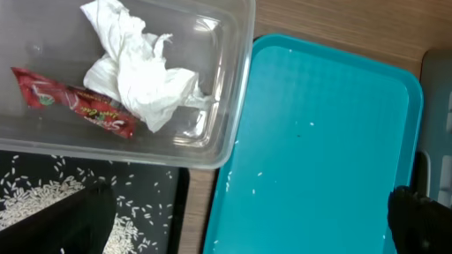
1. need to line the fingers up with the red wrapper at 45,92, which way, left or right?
left
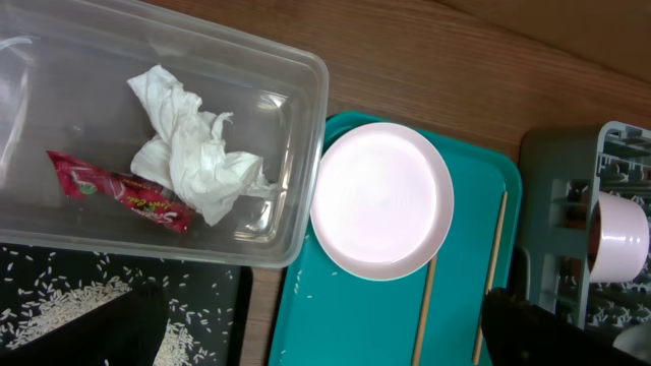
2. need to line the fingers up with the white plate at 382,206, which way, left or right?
right
